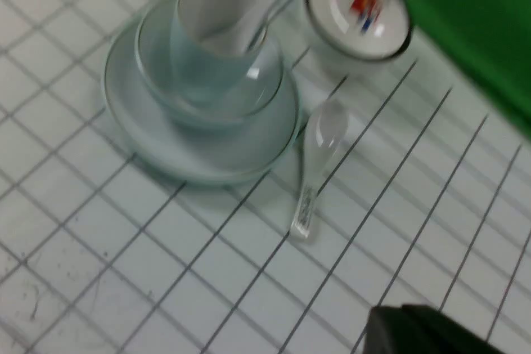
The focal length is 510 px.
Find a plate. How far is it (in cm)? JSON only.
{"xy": [206, 156], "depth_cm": 44.0}
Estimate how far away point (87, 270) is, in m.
0.384
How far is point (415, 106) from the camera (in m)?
0.540
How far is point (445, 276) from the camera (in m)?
0.465
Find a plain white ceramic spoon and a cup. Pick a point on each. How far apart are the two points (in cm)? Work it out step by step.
Plain white ceramic spoon: pixel (326, 127), depth ≈ 47.1 cm
Cup: pixel (208, 66), depth ≈ 39.3 cm
Difference in the image plane ≈ 11.3 cm
Depth difference = 47.1 - 39.3 = 7.8 cm
Distance = sqrt(difference in the image plane^2 + depth difference^2) = sqrt(11.3^2 + 7.8^2) = 13.7 cm
